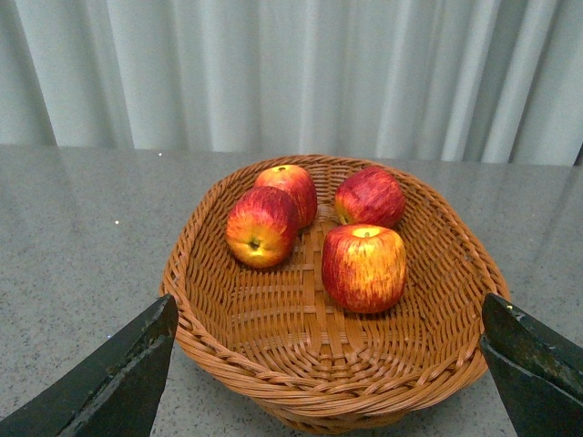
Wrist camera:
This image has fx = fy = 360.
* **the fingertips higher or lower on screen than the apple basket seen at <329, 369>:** higher
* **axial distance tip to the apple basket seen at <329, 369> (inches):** 3.5
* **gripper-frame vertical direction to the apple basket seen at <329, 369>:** down
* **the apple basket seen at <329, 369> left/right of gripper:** right
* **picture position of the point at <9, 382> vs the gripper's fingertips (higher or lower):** lower
